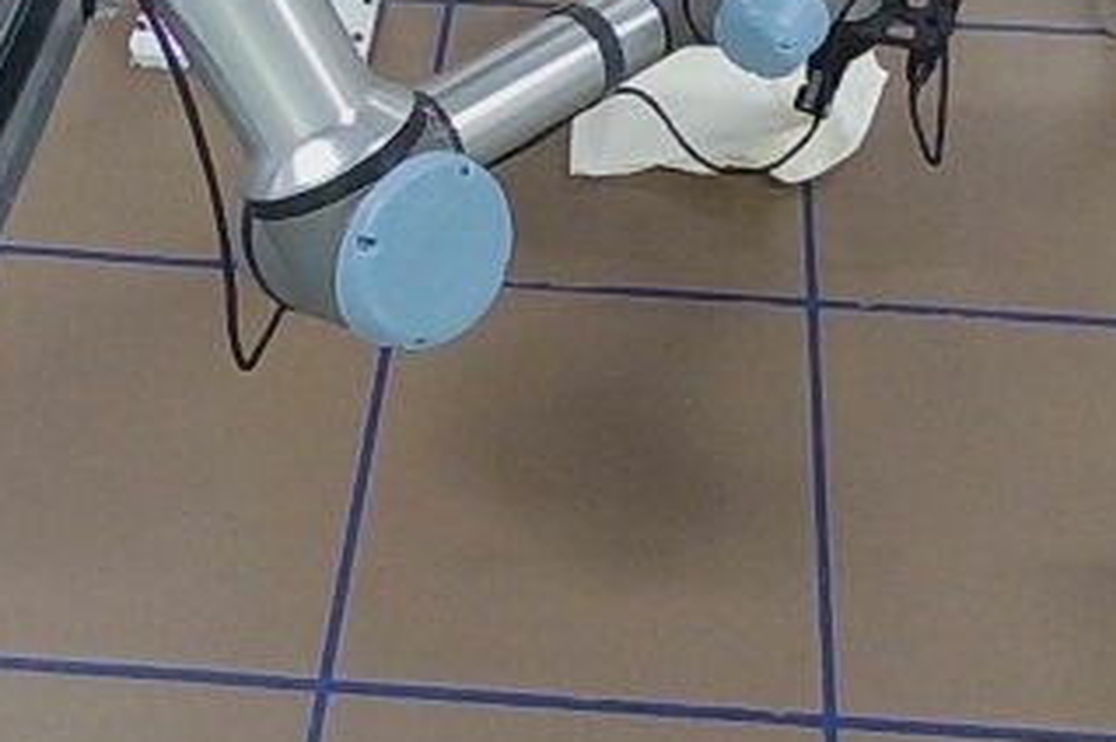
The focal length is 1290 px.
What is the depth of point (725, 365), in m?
1.192
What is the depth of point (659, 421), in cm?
115.9
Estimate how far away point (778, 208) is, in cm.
130.4
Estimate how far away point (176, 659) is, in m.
1.031
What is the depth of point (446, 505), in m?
1.108
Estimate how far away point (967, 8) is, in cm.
145.7
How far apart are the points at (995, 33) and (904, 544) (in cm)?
65.6
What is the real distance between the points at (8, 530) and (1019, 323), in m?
0.927
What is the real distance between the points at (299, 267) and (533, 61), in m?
0.296
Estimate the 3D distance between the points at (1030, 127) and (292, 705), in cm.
93.7
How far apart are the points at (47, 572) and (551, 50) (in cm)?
59.7
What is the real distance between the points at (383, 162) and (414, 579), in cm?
46.7
